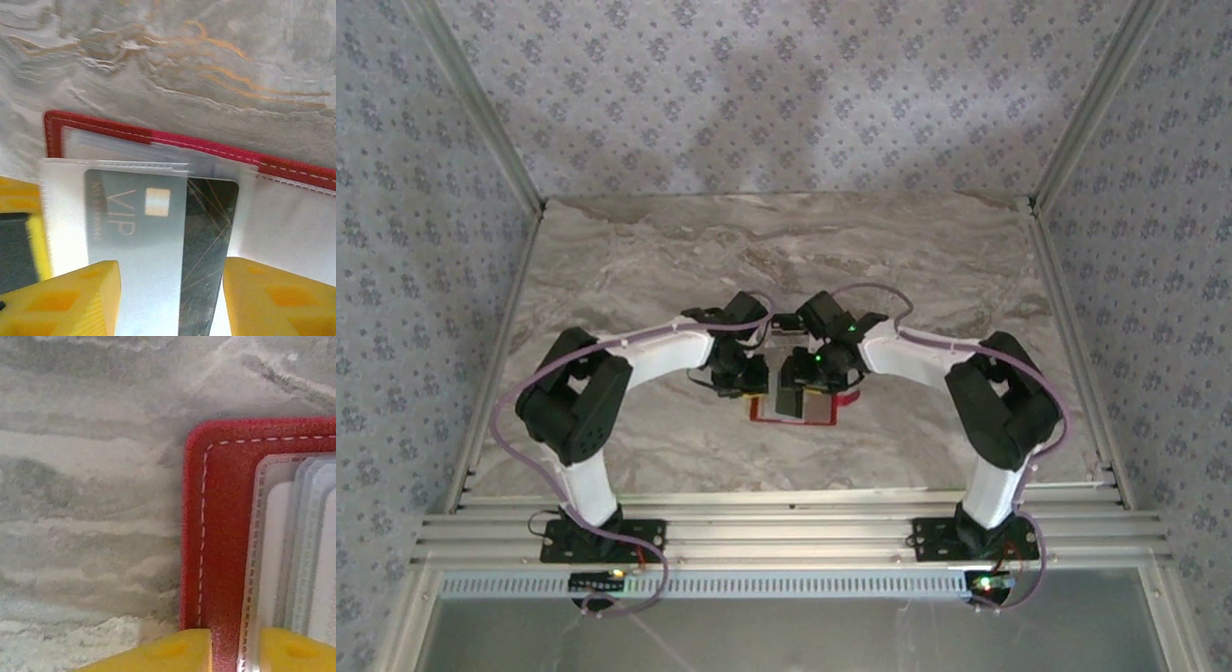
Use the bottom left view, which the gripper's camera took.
Prompt: Find the depth of the red card holder at [218, 508].
Response: roughly 8.2 cm

Prompt: what is distance of the spot at [320, 411] to the camera
Response: roughly 8.0 cm

Prompt: Find the distance between the spot at [149, 517] and the camera.
Response: roughly 8.3 cm

Prompt: Judging from the image, how far is the spot at [146, 598] from the red card holder at [218, 508]?
Response: roughly 2.4 cm

Prompt: depth of the spot at [124, 464]
Response: roughly 7.8 cm

